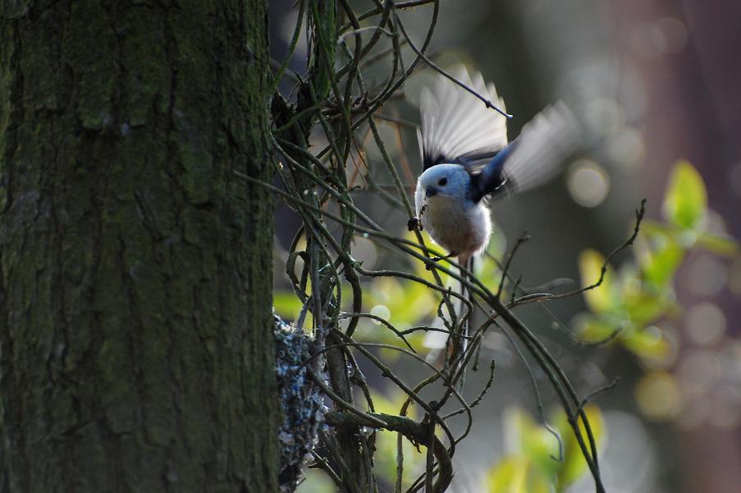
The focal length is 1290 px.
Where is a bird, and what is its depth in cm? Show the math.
Pixel: (477, 167)
Endpoints: (433, 357), (492, 83)
Apparent size = √((492 - 433)² + (357 - 83)²) = 280 px
Real size ≈ 13.6 cm
Depth = focal length × real size / apparent size = 1290 × 13.6 / 280 = 62.7 cm
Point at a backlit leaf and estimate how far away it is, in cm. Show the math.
Pixel: (685, 196)
Endpoints: (685, 161), (685, 228)
Apparent size = 228 - 161 = 67 px
Real size ≈ 3.6 cm
Depth = focal length × real size / apparent size = 1290 × 3.6 / 67 = 69.3 cm
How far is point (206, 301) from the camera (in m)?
0.432
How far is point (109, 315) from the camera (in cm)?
42.2
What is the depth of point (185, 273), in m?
0.430
